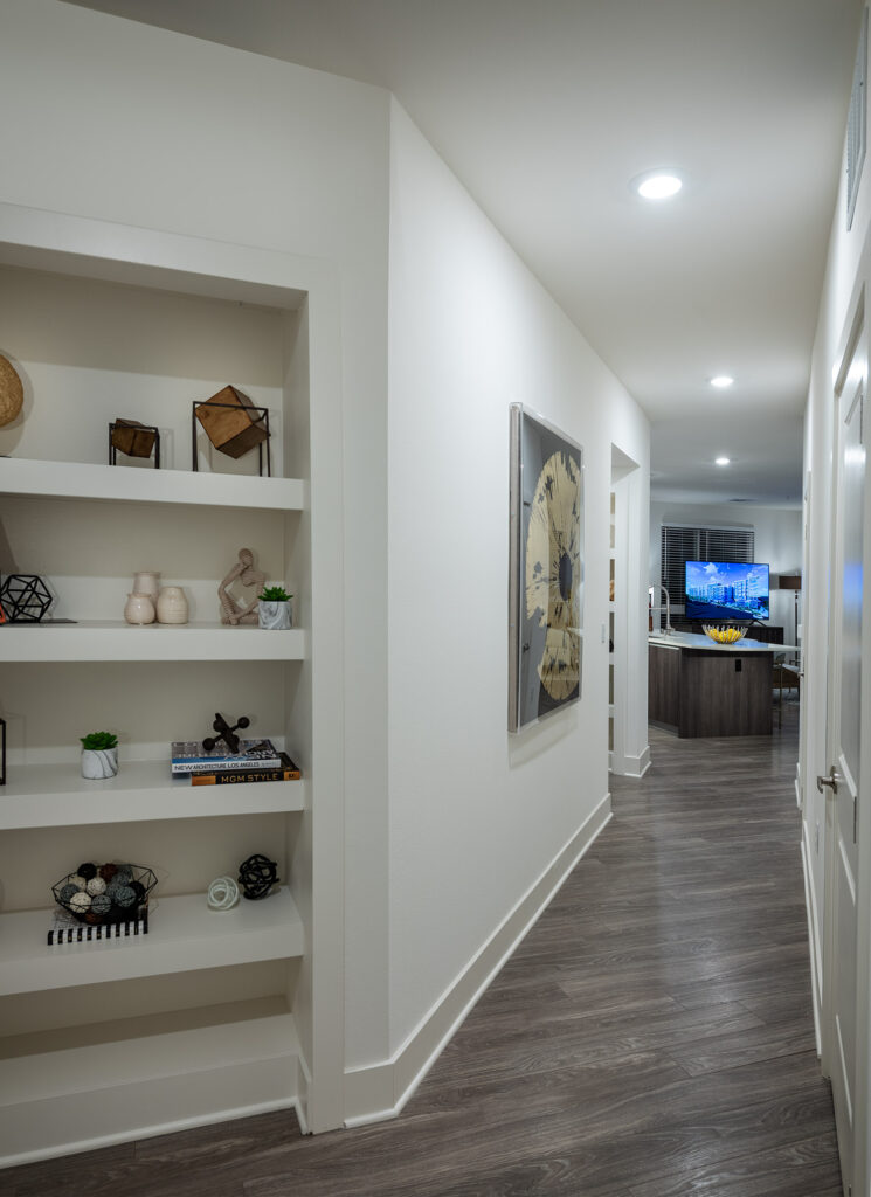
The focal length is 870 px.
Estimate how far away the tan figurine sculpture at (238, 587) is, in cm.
233.4
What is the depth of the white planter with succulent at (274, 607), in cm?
218.2
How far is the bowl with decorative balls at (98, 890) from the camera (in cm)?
211.1
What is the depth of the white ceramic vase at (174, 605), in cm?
217.6
